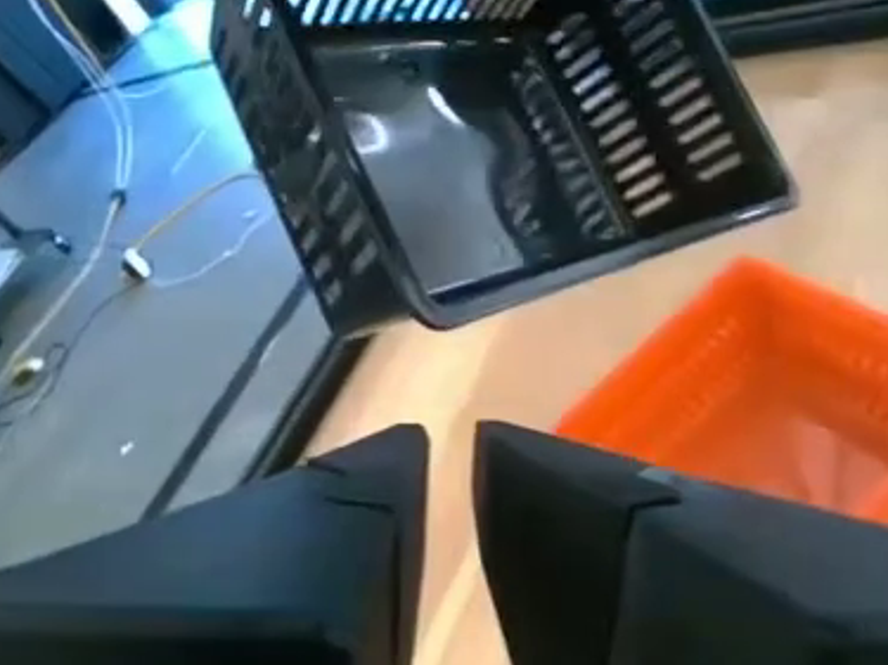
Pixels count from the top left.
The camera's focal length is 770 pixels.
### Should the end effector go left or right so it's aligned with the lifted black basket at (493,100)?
right

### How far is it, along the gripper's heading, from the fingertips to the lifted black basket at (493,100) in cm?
17

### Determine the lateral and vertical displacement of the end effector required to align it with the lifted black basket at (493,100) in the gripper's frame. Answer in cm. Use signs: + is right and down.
[3, -4]

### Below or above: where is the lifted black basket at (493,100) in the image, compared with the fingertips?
above

